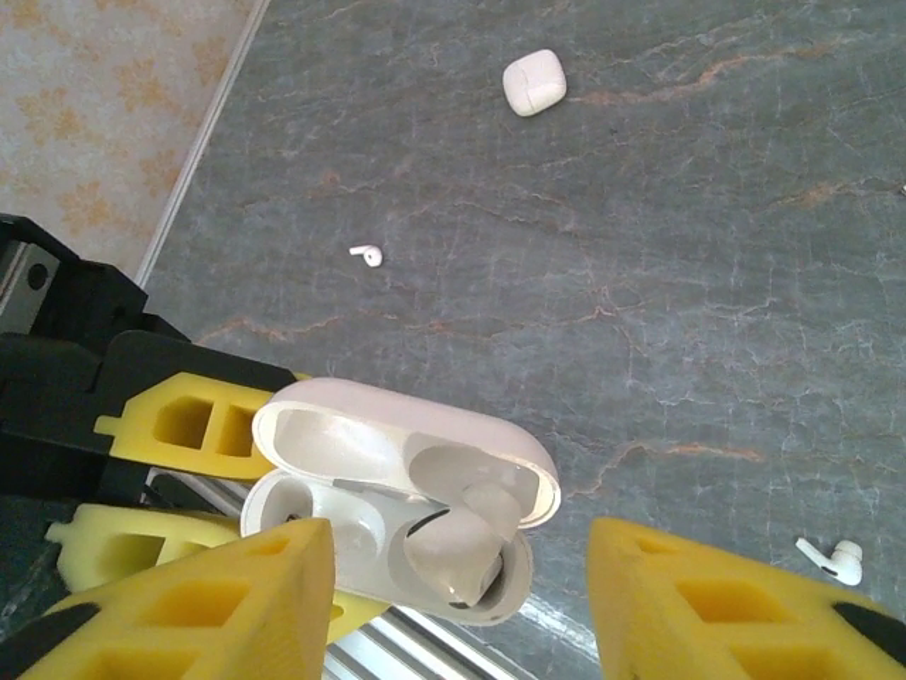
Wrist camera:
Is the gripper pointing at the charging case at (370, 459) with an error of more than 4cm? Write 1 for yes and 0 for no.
0
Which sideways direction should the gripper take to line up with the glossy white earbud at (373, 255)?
Left.
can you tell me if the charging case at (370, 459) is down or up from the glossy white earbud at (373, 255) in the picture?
Down.
